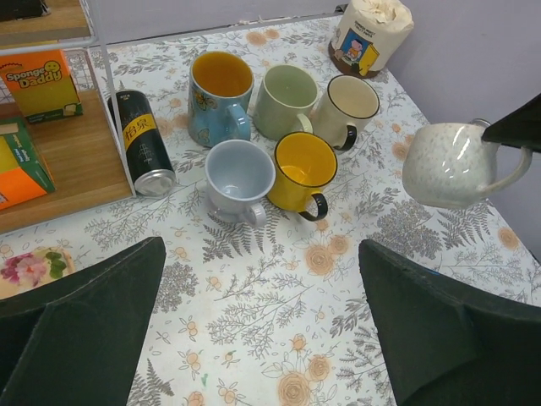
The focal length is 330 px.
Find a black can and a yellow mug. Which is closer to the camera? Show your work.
Black can: at (149, 164), depth ≈ 41.7 cm
Yellow mug: at (305, 160), depth ≈ 49.7 cm
Compare the depths: 41.7 < 49.7
Answer: black can
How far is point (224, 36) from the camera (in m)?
0.630
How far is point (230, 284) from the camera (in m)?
0.432
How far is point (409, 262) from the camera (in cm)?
11.1
